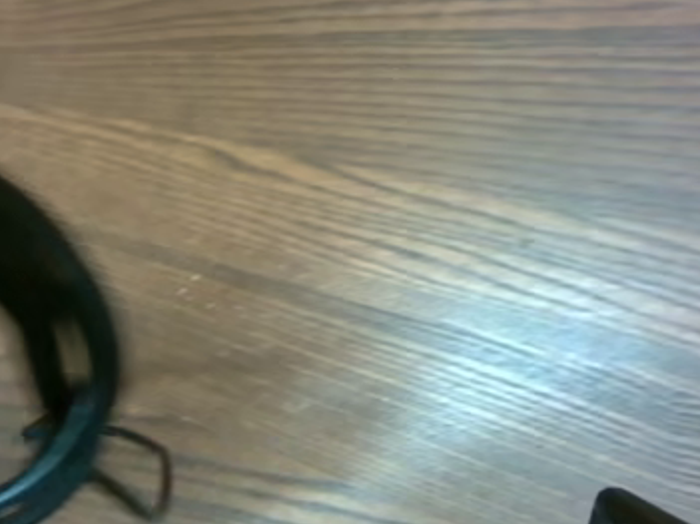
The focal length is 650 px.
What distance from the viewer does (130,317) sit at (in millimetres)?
375

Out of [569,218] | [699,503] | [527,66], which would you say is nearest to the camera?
[699,503]

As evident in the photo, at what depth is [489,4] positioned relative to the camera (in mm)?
375

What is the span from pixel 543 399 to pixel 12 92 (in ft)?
1.30

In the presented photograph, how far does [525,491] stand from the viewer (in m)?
0.31

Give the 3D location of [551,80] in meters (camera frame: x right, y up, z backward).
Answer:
(0.104, 0.095, -0.357)

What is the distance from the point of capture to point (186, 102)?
1.320 ft

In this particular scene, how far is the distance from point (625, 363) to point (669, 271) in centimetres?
4.8

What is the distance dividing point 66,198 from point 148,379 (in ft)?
0.45

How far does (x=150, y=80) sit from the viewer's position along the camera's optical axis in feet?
1.35

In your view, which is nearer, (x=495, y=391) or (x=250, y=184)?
(x=495, y=391)

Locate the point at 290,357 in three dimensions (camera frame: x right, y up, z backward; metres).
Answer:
(-0.033, -0.052, -0.349)

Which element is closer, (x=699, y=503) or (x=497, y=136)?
(x=699, y=503)

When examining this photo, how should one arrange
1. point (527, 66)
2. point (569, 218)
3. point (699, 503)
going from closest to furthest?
1. point (699, 503)
2. point (569, 218)
3. point (527, 66)

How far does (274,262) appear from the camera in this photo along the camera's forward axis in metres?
0.36

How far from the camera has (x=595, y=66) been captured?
35.4 cm

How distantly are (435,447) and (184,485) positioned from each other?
0.452 feet

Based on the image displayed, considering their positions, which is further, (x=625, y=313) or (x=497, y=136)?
(x=497, y=136)

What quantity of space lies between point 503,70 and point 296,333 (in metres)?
0.18

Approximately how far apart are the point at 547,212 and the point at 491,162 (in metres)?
0.04

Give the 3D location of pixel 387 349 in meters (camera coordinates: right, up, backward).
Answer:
(0.019, -0.046, -0.340)

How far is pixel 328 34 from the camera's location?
1.287 ft

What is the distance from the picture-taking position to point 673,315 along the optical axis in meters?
0.32
